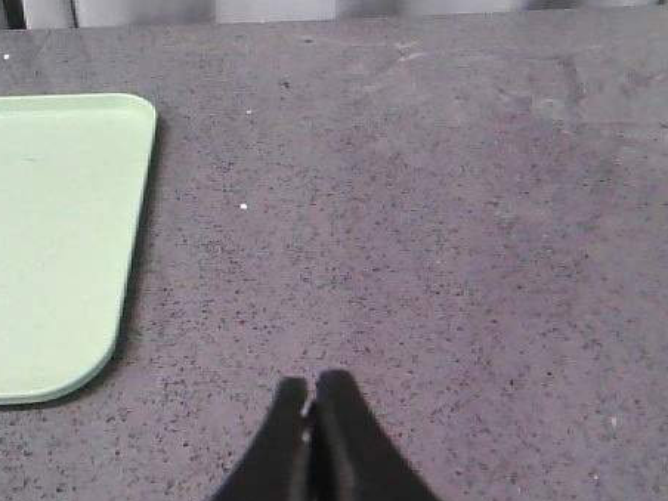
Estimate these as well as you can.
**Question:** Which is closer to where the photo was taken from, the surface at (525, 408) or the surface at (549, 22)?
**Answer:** the surface at (525, 408)

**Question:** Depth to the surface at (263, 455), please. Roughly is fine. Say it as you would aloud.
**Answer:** eighty-eight millimetres

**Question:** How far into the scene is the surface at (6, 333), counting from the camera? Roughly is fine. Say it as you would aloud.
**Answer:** three hundred seventy millimetres

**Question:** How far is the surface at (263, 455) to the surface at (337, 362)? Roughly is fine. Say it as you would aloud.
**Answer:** two hundred seventy-six millimetres

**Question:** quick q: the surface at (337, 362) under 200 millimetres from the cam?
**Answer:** no

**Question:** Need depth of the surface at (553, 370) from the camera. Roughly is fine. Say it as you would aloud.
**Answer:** three hundred sixty-one millimetres

